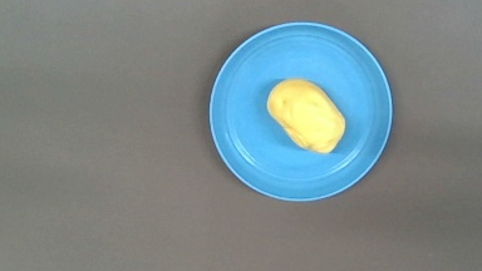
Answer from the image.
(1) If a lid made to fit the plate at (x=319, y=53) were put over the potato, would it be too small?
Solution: No
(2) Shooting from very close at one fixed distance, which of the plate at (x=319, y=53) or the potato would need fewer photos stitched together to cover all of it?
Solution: The potato
